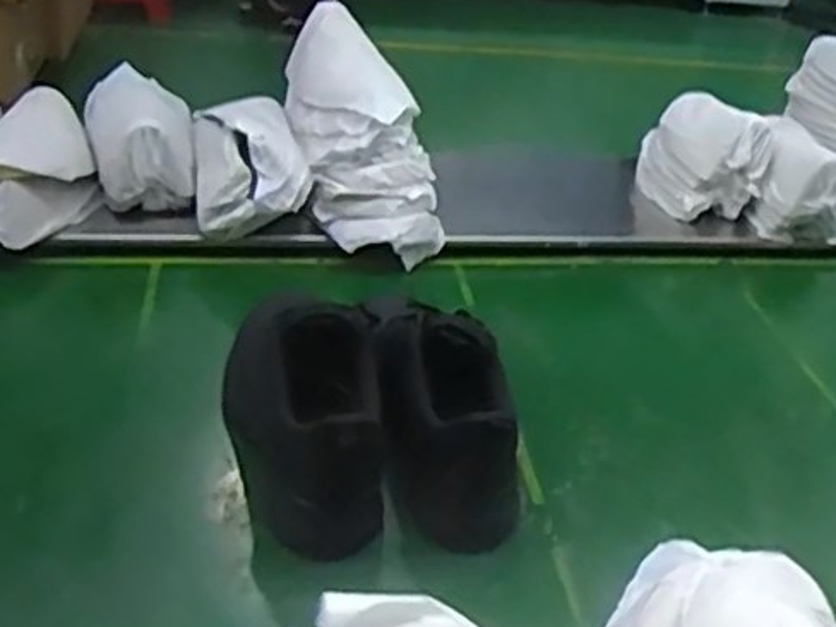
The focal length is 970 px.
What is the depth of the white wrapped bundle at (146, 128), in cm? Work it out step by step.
Endpoints: (127, 62), (127, 213)
True size ≈ 17.2 cm
Size in the image = 213 - 62 = 151 px
Distance from the camera = focal length · true size / size in the image = 970 · 17.2 / 151 = 110.5 cm
